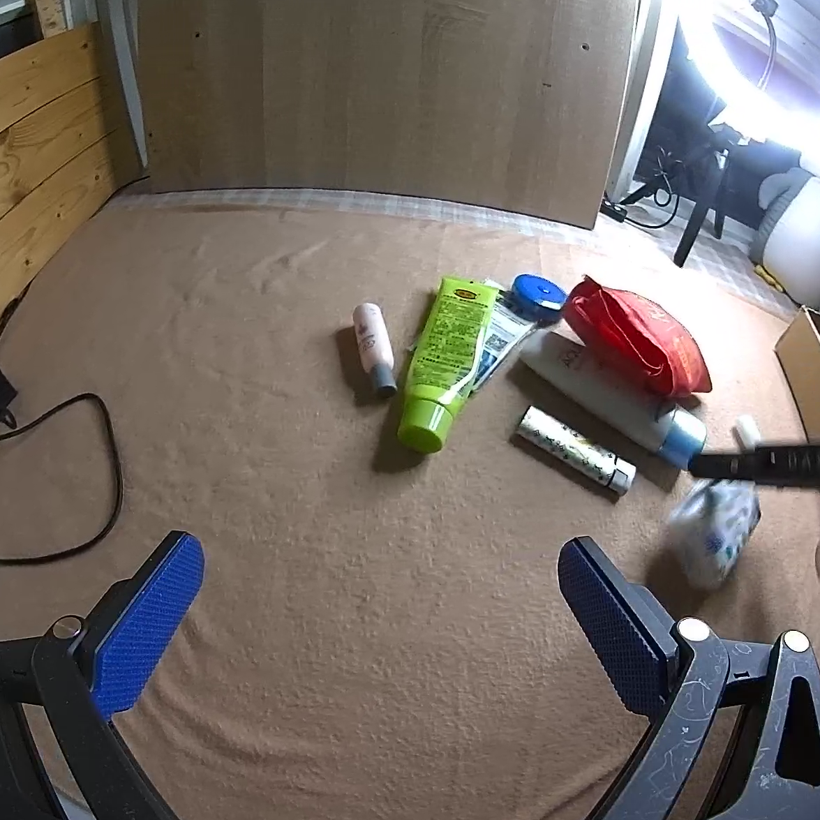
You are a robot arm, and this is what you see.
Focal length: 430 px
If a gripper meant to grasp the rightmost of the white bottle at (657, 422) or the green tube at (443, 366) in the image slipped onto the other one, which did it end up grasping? the green tube
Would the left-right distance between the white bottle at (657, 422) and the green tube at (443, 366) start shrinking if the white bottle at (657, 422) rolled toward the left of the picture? yes
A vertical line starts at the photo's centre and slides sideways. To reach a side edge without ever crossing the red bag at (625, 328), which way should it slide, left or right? left
